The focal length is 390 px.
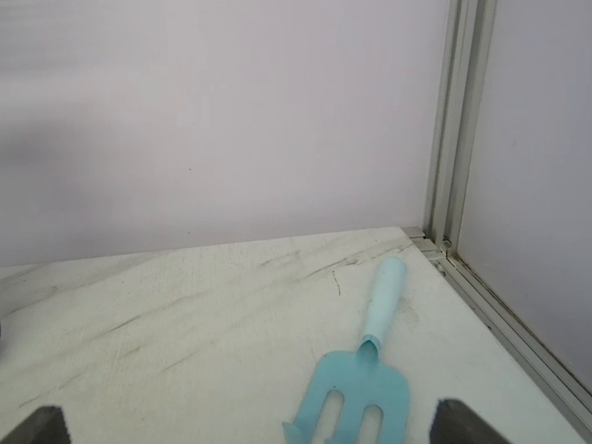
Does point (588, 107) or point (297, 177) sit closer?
point (588, 107)

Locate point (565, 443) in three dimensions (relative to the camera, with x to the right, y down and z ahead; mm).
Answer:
(163, 127, 271)

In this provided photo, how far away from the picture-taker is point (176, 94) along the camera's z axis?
0.416m

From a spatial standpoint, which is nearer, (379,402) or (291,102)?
(379,402)

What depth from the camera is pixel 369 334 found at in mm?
343

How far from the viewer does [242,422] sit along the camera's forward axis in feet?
0.900

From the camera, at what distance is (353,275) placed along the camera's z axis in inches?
16.69

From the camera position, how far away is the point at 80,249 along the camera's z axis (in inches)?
18.00

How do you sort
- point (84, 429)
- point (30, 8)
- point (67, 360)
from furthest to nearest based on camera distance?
point (30, 8), point (67, 360), point (84, 429)

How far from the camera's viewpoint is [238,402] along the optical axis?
0.287 meters

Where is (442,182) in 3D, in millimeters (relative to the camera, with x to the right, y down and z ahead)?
(173, -46, 500)

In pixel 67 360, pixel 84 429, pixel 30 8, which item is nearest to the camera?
pixel 84 429

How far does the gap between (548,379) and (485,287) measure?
0.131 m

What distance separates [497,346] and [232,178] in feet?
0.998

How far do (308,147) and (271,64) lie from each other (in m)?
0.101

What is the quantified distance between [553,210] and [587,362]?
0.395ft

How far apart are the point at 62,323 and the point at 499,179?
1.517ft

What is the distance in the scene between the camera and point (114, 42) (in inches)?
15.04

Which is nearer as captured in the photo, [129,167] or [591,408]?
[591,408]

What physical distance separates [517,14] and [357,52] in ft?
0.482

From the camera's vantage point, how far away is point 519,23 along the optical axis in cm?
38.5

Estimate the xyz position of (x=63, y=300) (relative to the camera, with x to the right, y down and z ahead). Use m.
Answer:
(-0.243, 0.076, 0.380)

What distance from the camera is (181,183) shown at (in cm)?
45.6
